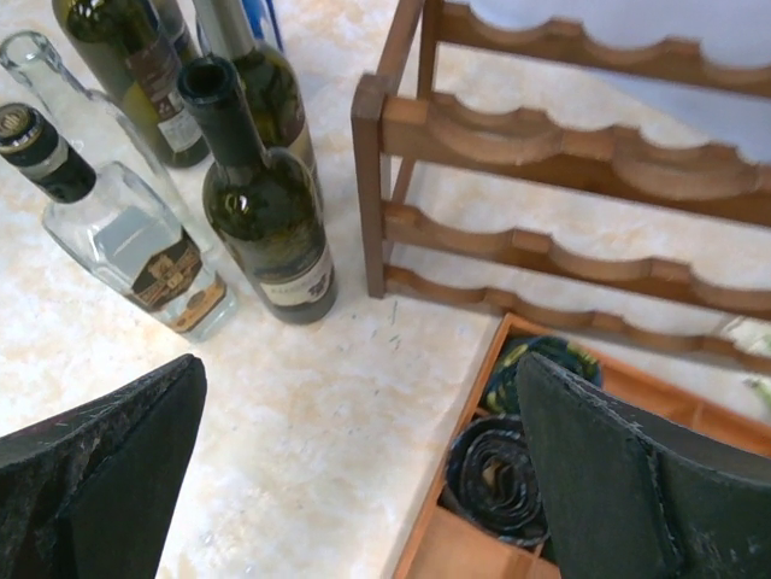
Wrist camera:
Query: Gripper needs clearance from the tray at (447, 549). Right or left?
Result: Left.
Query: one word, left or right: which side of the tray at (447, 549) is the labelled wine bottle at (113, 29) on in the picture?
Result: Left.
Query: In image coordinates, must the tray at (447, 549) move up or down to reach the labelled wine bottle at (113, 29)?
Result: Up.
